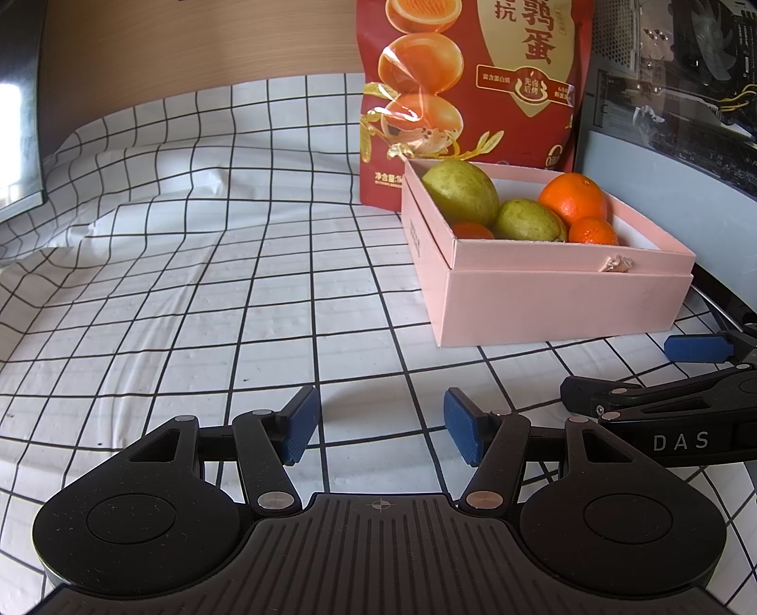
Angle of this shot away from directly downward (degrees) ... 55
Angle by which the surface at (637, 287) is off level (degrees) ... 90
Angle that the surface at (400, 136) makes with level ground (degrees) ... 89
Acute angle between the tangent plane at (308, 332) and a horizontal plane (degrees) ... 0
